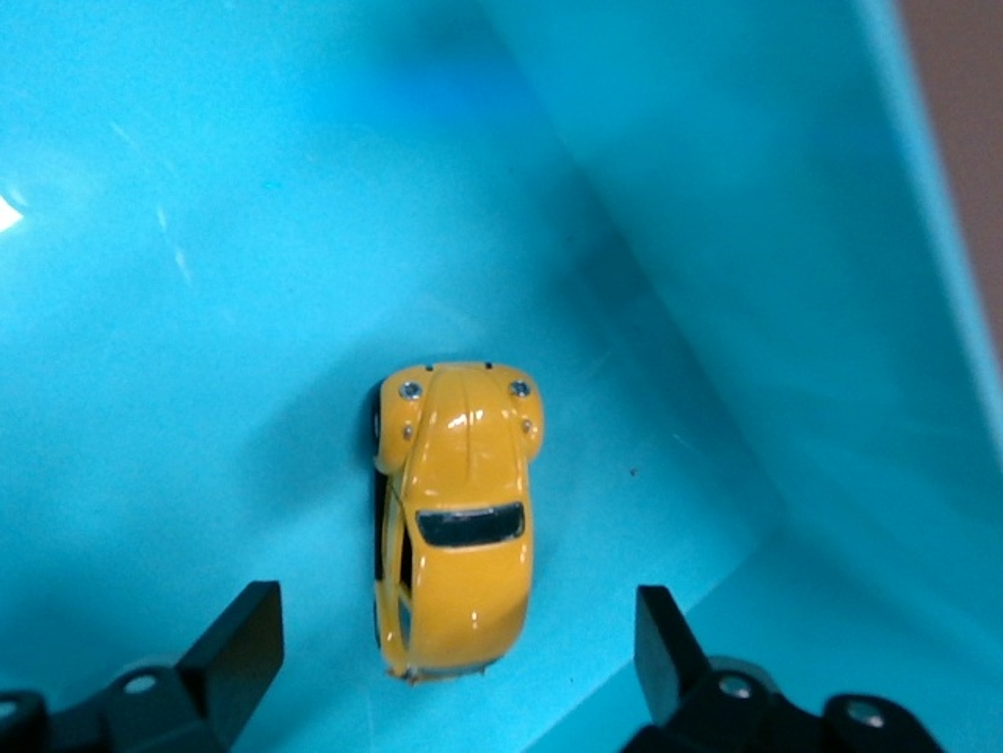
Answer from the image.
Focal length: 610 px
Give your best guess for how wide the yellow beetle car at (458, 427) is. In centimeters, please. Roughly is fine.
5 cm or so.
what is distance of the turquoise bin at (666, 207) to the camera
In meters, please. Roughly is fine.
About 0.17 m.
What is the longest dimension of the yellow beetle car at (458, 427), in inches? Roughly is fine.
It comes to about 4 in.
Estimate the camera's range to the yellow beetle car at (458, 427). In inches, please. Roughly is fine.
Its depth is about 7 in.
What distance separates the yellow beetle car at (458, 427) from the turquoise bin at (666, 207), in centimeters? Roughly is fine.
Roughly 8 cm.
